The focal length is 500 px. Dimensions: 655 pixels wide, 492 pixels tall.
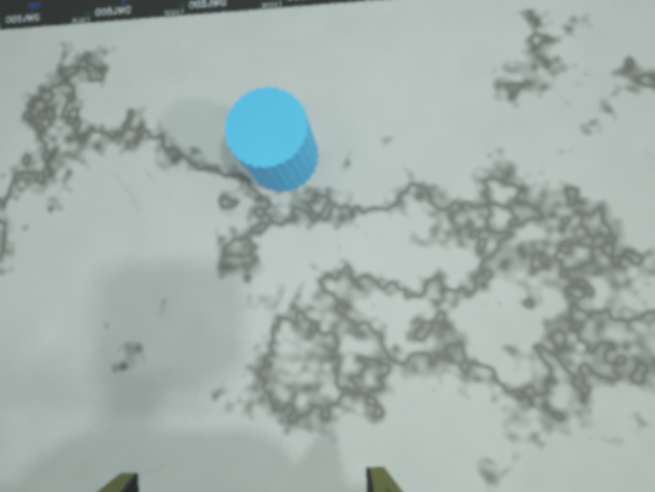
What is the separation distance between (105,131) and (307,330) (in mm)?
115

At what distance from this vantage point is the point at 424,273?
0.18m

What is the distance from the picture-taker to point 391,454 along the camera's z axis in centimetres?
17.3

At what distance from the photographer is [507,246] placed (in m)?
0.18

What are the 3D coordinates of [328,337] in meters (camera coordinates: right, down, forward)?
(0.000, 0.033, 0.181)

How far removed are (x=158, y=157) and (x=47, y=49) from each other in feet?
0.23

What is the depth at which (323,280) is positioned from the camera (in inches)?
7.26

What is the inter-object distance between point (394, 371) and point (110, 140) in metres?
0.14

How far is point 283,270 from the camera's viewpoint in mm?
187

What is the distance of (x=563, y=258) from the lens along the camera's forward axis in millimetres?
177

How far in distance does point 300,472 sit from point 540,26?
0.19 m

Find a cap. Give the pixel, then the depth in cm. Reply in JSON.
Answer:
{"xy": [272, 138], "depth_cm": 16.3}

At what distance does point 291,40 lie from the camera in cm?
20.1

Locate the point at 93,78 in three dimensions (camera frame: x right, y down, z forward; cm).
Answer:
(-9.7, -6.9, 20.7)

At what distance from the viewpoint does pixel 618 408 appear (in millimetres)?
168
